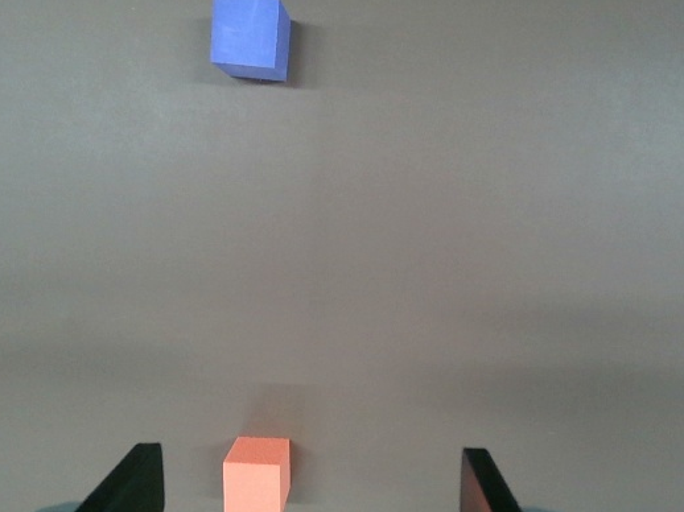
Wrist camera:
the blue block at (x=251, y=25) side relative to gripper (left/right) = left
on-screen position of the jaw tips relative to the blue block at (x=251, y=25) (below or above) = below
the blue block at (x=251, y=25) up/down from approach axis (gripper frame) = up by 24 cm
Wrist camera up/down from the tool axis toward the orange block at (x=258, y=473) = down
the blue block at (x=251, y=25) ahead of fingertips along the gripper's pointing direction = 32 cm
